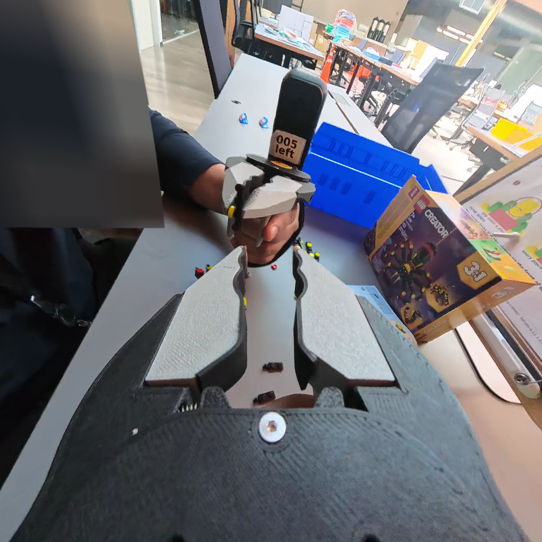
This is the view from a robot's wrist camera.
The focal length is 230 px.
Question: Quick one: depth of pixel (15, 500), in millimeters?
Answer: approx. 152 mm

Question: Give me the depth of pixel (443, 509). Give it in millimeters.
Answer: approx. 39 mm

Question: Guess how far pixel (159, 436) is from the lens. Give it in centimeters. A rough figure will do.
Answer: approx. 5 cm

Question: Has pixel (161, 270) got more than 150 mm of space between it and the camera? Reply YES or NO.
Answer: YES

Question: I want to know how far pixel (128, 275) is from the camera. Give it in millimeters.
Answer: approx. 277 mm

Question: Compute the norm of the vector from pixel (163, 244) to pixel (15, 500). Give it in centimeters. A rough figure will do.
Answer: approx. 26 cm

